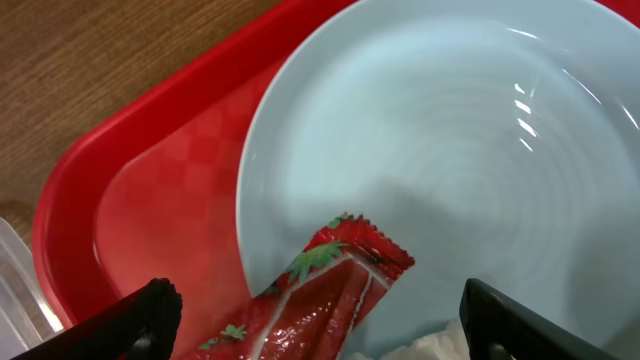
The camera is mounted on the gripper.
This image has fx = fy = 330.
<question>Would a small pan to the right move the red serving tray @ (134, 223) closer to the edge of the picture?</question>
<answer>Yes</answer>
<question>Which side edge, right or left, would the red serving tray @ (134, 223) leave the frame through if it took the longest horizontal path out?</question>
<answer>Right</answer>
